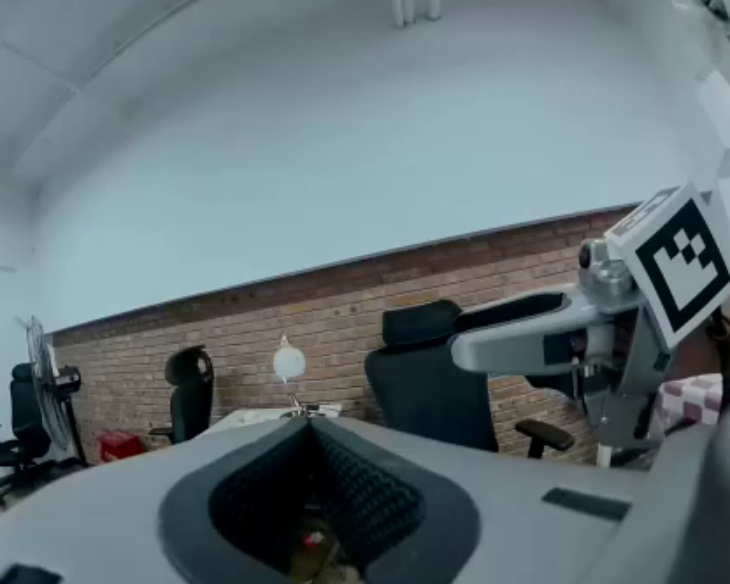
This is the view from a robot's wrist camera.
Input: What's the distance from my viewpoint to the point at (300, 197)?
Options: 119.3 cm | 254.1 cm
Output: 119.3 cm
Input: Guess how far the point at (376, 372) is from the lens.
Options: 105.5 cm | 214.4 cm
Output: 105.5 cm
Input: Is the distance from the camera to the point at (239, 407) greater than the distance to the point at (422, 356)?
Options: Yes | No
Output: Yes
Input: What's the depth to the point at (455, 306)?
Options: 111.4 cm | 165.2 cm
Output: 111.4 cm
Input: Next, the distance between the point at (137, 400) and the point at (360, 225).
Options: 107.5 cm | 193.8 cm
Output: 193.8 cm
Input: Depth check: which is nearer the camera, the point at (137, 400) or the point at (360, 225)?
Options: the point at (137, 400) | the point at (360, 225)
Output: the point at (360, 225)
